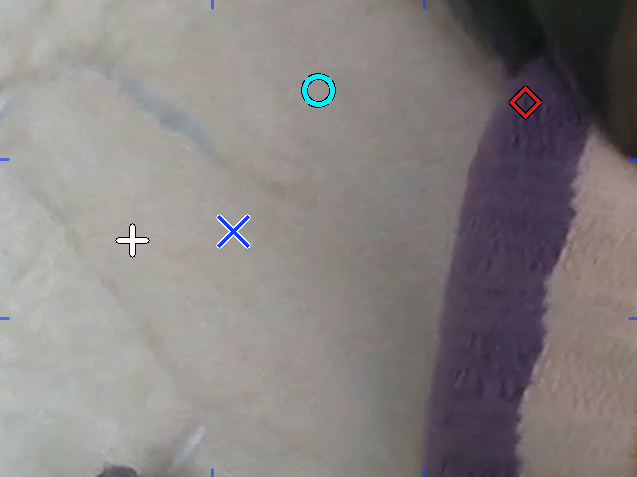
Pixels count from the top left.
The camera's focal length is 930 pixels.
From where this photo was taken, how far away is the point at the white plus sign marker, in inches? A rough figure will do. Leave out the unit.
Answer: 4
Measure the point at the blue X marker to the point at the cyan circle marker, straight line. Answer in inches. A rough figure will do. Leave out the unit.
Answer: 1
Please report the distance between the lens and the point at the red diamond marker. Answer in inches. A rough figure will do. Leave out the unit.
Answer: 4
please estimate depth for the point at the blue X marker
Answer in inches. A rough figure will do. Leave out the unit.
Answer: 5
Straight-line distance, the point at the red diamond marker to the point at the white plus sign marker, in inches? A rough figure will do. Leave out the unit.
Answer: 2
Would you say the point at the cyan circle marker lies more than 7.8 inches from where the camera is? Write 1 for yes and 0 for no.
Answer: 0
